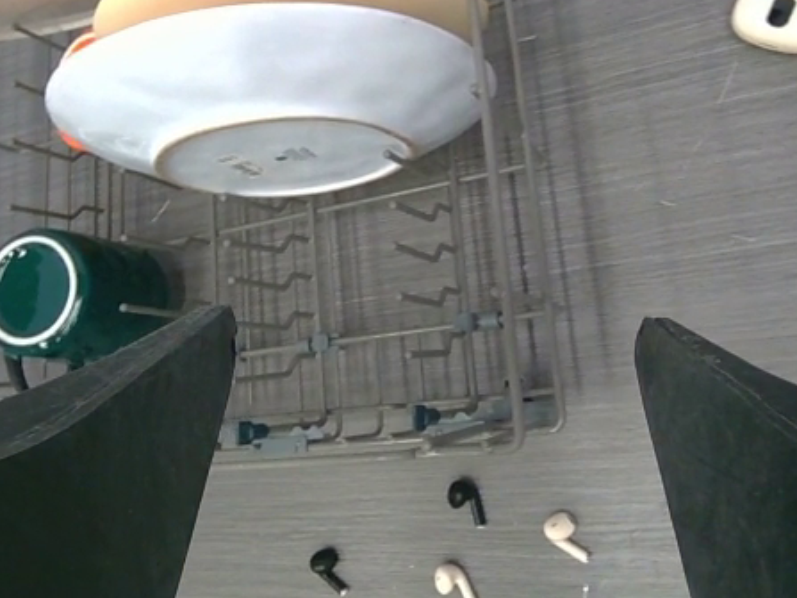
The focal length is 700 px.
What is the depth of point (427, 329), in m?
0.421
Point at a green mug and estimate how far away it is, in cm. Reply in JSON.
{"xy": [56, 288], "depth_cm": 43.1}
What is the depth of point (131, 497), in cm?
10.1
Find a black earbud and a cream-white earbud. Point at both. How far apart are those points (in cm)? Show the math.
Black earbud: pixel (464, 493), depth ≈ 43.2 cm
Cream-white earbud: pixel (558, 529), depth ≈ 40.6 cm
Difference across the image ≈ 5.6 cm
Depth difference = 43.2 - 40.6 = 2.6 cm
Straight-line distance = √(difference across the image² + depth difference²) = √(5.6² + 2.6²) = 6.2 cm
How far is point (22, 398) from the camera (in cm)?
9.3
